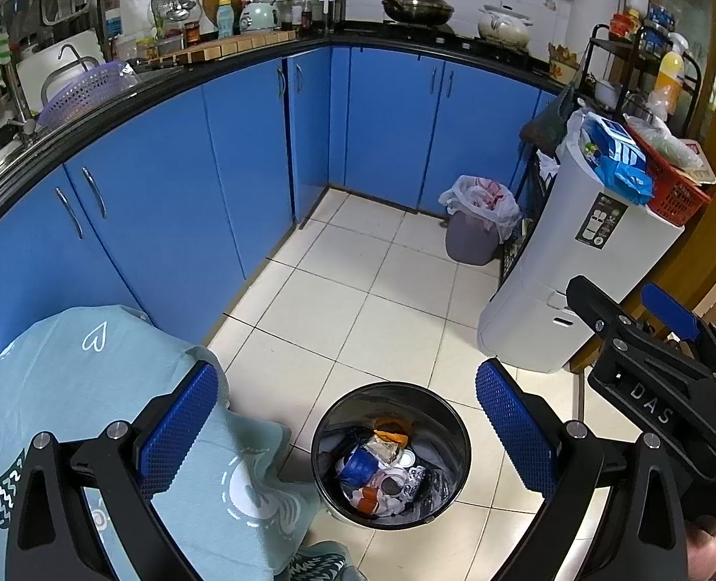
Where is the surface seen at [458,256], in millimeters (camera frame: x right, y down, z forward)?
(417, -140, 1262)

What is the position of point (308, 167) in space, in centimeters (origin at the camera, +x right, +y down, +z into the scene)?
(-19.8, -50.0, 120.7)

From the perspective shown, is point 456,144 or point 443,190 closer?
point 456,144

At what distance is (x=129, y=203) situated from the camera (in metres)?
0.491

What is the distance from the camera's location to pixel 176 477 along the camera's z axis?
0.708ft

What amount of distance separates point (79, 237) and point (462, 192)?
1.171m

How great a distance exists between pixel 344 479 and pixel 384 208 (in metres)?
1.217

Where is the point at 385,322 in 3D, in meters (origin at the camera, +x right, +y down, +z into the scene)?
(0.094, 0.107, 1.061)

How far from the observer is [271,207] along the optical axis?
3.490 feet

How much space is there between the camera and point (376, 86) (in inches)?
41.40

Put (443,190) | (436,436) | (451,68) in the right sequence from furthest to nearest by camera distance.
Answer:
(443,190) > (451,68) > (436,436)

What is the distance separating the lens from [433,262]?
4.138ft

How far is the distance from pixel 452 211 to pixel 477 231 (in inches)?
5.12

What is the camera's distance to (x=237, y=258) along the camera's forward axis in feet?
3.169

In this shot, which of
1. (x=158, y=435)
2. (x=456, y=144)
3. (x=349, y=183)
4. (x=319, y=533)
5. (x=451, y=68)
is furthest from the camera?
(x=349, y=183)

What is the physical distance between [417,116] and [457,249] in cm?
56.3

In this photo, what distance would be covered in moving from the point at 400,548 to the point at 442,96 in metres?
1.456

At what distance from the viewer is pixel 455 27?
1103 mm

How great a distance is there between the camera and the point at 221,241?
0.858 meters

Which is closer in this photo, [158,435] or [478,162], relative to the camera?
[158,435]

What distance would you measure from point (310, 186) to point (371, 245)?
0.364 meters

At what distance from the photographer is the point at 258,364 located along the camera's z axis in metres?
0.924
